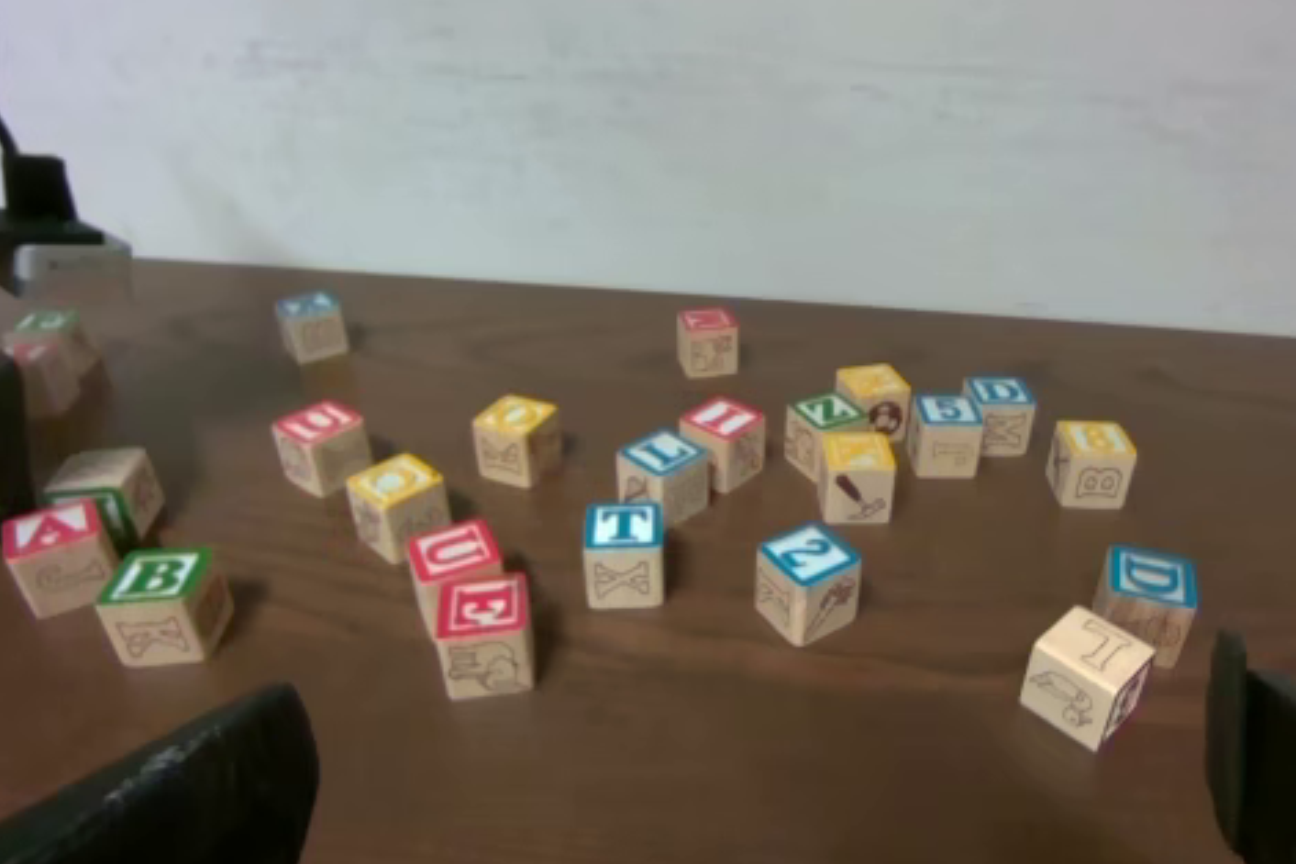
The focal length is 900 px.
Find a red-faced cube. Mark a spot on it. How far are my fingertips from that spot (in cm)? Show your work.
Where the fingertips would meet: pixel (751, 767), depth ≈ 9.5 cm
Red-faced cube: pixel (722, 427), depth ≈ 41.5 cm
Ahead = object depth - fingertip depth = 41.5 - 9.5 = 32.0 cm
Right of the fingertips ≈ -1.4 cm
Down from the fingertips ≈ -4.0 cm
Straight-line distance = sqrt(ahead^2 + right^2 + down^2) = sqrt(32.0^2 + (-1.4)^2 + (-4.0)^2) = 32.3 cm
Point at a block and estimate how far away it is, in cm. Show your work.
Pixel: (1088, 659)
Edge pixels: (1055, 725), (1115, 626)
Apparent size = sqrt((1115 - 1055)^2 + (725 - 626)^2) = 116 px
True size ≈ 4.0 cm
Depth = focal length * true size / apparent size = 900 * 4.0 / 116 = 31.0 cm
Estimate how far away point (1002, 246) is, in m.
0.586
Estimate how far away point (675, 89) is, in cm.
56.0
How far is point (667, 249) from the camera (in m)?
0.613
